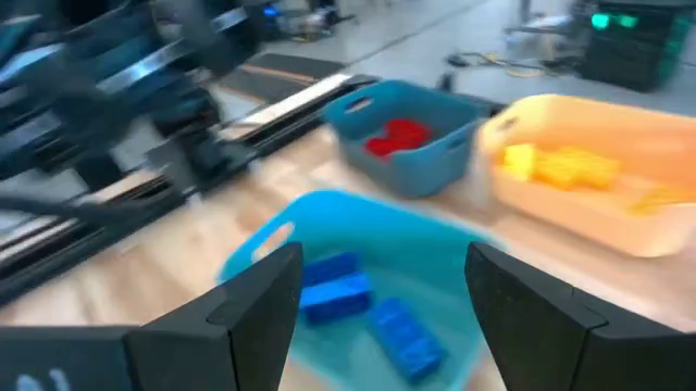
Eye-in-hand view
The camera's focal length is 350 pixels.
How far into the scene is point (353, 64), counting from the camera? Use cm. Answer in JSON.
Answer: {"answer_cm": 345.8}
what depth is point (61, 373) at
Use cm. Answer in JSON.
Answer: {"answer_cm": 3.7}
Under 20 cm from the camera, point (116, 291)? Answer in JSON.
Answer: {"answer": false}
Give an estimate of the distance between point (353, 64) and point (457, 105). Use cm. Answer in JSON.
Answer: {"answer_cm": 321.5}
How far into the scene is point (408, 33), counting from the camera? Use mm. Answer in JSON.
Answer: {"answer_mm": 4004}
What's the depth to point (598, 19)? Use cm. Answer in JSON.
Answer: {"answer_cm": 214.8}
